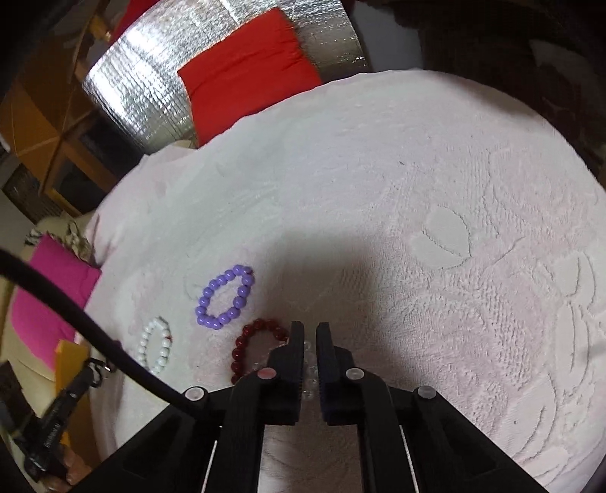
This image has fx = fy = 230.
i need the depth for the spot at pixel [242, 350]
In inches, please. 6.1 in
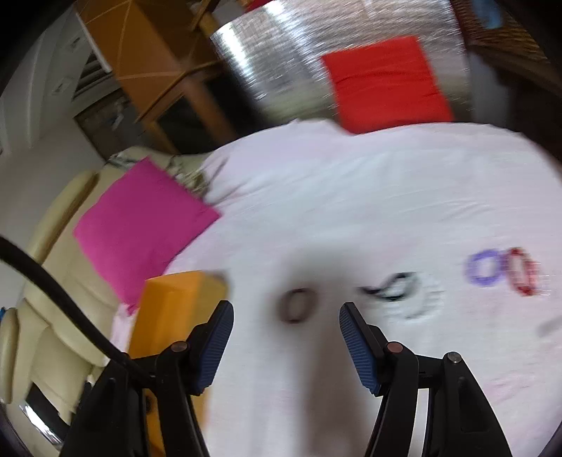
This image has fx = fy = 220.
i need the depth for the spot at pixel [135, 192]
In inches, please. 19.6 in
